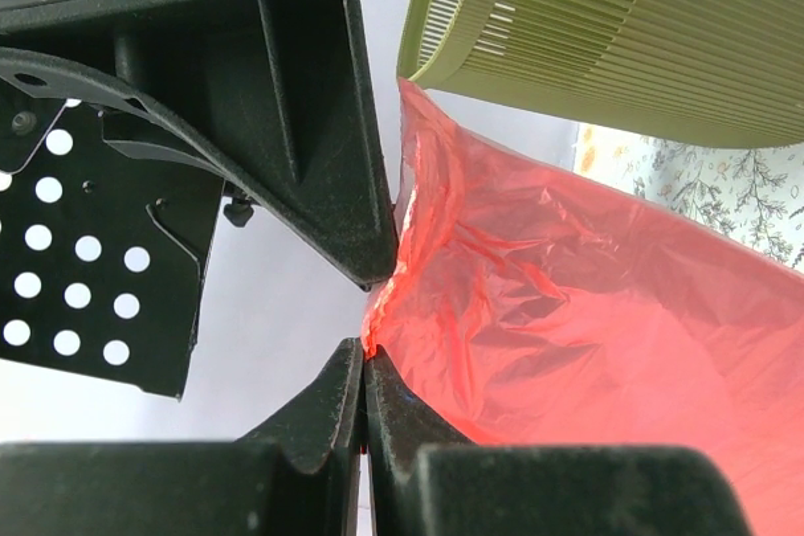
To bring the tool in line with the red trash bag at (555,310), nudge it right.
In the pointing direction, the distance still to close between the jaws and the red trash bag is 27 millimeters.
